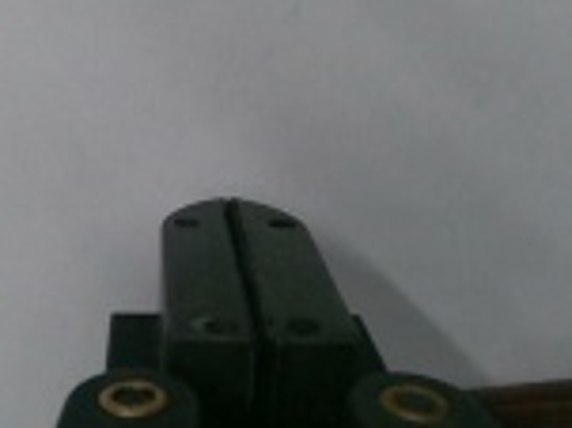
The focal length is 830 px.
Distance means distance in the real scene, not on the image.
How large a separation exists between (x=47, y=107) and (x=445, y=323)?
0.064m

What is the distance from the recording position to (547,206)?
4.64 inches

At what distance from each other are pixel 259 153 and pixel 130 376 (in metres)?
0.053

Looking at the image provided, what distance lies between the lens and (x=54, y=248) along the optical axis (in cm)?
11.4

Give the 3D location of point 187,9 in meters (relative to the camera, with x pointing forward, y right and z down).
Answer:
(0.123, -0.015, -0.031)

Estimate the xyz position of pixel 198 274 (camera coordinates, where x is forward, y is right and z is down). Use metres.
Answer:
(0.082, -0.009, 0.006)

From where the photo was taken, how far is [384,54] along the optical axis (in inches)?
4.82

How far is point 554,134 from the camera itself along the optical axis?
12.0 centimetres

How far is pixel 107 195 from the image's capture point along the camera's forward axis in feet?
0.380

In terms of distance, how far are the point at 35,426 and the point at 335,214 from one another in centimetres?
5.0

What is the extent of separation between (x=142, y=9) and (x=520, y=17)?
0.055m

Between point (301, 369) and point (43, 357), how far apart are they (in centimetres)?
5.1

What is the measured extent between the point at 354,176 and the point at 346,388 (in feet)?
0.160

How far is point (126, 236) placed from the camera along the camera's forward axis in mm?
115

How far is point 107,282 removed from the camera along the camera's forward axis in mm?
113

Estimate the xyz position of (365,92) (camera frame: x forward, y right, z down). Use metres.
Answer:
(0.121, 0.011, -0.017)

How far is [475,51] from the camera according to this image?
0.123 m

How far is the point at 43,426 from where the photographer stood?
0.108 meters
